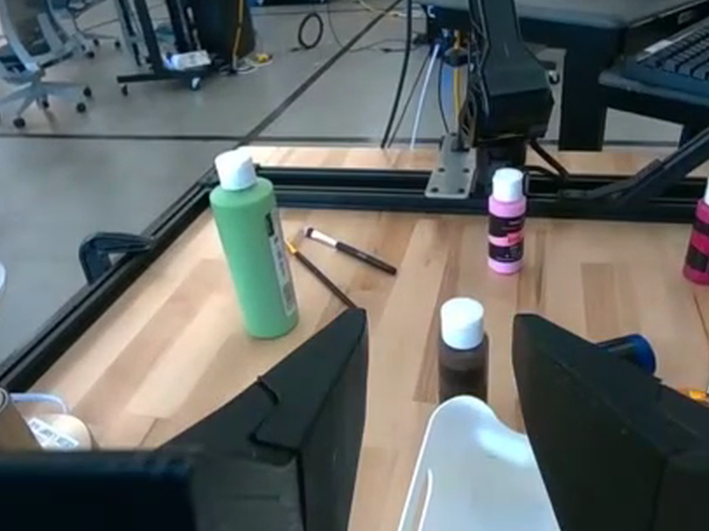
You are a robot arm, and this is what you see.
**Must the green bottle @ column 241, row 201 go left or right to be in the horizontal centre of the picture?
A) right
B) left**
A

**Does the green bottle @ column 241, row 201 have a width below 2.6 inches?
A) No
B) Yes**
B

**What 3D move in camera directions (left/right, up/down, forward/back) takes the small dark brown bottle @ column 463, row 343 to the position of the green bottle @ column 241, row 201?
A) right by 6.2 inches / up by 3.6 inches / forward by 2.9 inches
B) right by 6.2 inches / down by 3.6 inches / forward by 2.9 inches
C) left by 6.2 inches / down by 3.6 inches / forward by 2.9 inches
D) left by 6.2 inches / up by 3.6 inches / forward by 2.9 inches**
D

